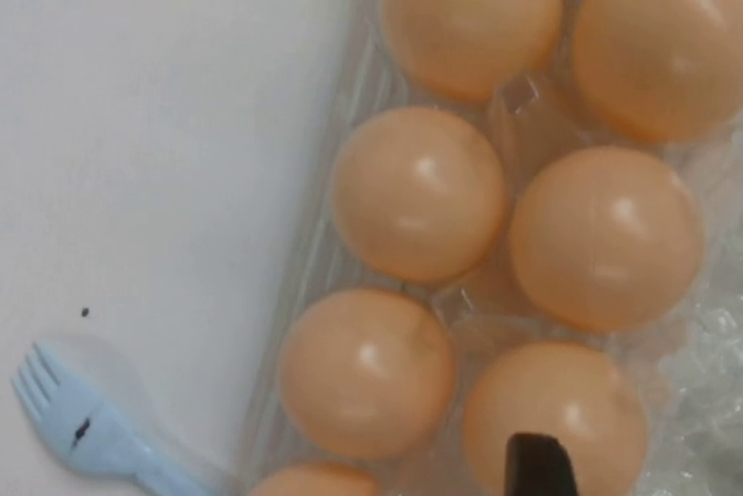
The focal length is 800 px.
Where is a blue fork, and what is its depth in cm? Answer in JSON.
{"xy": [86, 433], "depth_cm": 26.1}
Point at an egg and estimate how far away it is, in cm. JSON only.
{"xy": [606, 234], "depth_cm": 17.2}
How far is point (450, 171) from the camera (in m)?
0.187
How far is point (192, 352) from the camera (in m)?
0.262
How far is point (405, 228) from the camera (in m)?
0.189
